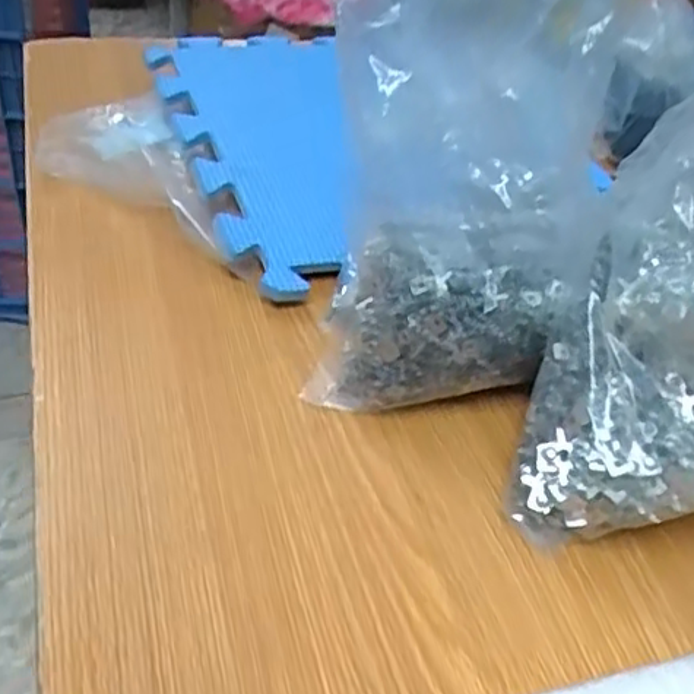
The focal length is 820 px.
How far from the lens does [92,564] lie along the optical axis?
0.320m

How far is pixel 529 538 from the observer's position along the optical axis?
1.171 feet

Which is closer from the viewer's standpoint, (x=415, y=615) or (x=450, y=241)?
(x=415, y=615)

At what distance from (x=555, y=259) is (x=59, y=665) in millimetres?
265

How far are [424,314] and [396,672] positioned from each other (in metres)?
0.153

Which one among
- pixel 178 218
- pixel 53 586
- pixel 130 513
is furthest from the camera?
pixel 178 218

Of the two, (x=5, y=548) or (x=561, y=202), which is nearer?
(x=561, y=202)

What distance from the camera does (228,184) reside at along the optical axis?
1.635 ft

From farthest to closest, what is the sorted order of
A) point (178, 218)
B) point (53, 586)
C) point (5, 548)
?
point (5, 548), point (178, 218), point (53, 586)

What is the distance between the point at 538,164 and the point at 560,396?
103 millimetres

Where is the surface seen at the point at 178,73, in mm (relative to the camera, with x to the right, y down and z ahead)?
(-124, -203, 602)

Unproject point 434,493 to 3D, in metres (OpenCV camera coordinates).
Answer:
(0.040, 0.066, 0.374)

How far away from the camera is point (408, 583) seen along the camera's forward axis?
332mm

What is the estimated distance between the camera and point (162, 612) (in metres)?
0.309

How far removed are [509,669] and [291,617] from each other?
8.5 cm

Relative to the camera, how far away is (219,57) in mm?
621

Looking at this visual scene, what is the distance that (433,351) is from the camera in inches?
14.89

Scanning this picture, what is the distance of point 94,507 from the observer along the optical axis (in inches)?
13.50

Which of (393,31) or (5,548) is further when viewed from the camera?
(5,548)

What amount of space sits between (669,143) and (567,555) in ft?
0.595

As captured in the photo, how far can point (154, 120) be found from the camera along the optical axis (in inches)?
23.15

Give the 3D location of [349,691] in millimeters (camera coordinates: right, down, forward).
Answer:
(1, 123, 295)

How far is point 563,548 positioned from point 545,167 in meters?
0.167
